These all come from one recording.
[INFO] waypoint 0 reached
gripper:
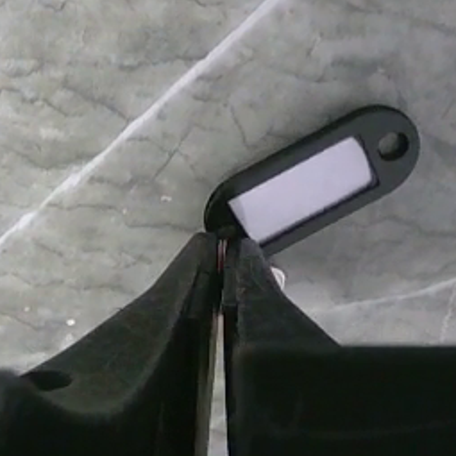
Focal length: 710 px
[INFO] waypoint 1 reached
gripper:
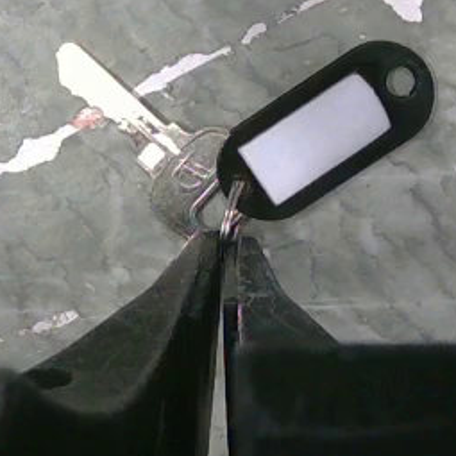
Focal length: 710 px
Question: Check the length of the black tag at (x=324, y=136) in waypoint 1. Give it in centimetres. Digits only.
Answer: 4.4

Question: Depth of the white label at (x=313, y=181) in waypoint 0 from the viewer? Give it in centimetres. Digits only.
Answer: 14.9

